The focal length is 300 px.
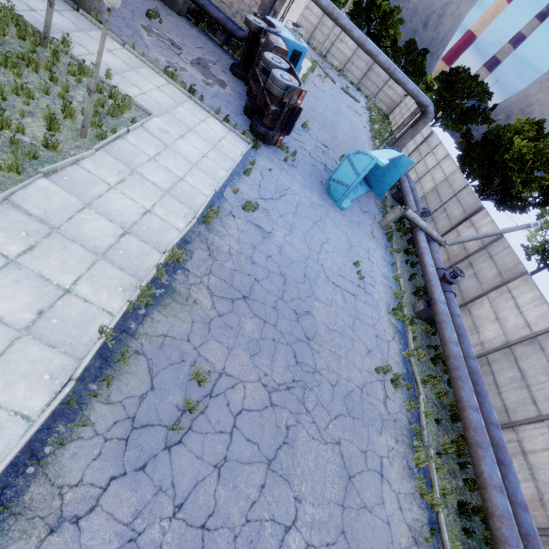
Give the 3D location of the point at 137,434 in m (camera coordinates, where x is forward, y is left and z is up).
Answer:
(4.97, 2.24, -2.60)

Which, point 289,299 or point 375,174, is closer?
point 289,299

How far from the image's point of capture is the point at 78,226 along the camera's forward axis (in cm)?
639

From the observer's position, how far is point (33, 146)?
680 centimetres

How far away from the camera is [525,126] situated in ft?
66.4

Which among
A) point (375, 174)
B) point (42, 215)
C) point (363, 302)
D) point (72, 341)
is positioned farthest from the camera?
point (375, 174)

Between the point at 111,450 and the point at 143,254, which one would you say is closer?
the point at 111,450

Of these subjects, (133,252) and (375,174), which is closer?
(133,252)

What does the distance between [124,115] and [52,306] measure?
22.6 feet

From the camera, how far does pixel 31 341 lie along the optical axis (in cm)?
485

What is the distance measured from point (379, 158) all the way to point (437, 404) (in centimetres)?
1010

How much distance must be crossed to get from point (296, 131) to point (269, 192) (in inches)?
305

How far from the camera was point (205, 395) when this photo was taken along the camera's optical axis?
19.8ft

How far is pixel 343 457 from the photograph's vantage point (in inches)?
281

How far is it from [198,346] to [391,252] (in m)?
12.0

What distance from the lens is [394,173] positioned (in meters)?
18.3

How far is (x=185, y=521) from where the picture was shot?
4.79m

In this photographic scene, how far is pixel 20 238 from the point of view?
18.3ft

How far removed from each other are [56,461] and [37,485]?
0.30 meters

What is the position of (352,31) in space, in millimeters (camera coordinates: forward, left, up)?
(16937, -4443, 13913)

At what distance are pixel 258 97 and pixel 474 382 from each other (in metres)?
14.9

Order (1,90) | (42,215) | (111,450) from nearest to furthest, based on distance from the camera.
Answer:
(111,450) → (42,215) → (1,90)

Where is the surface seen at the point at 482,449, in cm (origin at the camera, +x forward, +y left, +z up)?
(844, -565, -474)
